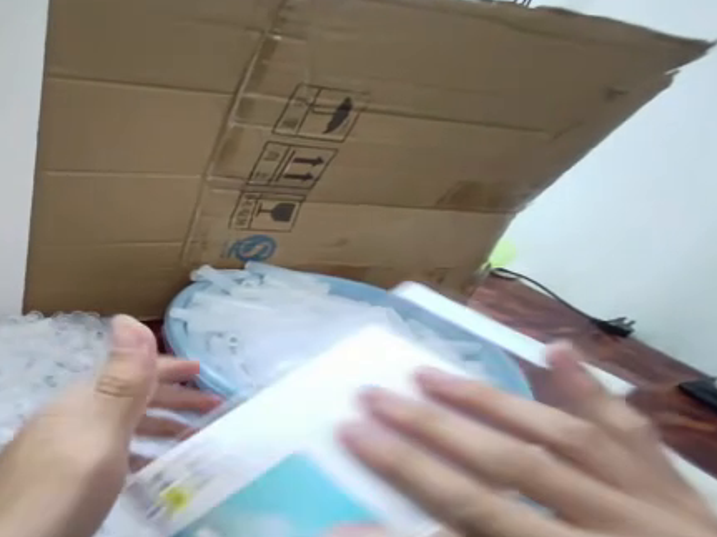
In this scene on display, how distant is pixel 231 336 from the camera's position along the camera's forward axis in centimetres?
48.5

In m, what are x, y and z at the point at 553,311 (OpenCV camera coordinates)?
(0.292, 0.098, 1.069)

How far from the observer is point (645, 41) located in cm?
65.6

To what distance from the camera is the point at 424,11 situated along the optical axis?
52.1cm

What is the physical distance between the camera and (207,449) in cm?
20.2

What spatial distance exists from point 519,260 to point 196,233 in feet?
2.425

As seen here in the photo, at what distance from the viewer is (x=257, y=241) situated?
64.3cm

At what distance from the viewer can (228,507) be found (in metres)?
0.187

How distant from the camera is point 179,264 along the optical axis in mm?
602

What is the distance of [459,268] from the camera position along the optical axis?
852 mm

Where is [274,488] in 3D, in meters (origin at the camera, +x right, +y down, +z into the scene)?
(-0.028, 0.110, 0.196)

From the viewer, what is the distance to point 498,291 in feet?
3.612

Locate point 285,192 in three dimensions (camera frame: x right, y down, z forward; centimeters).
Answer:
(-7.9, -11.5, 61.9)
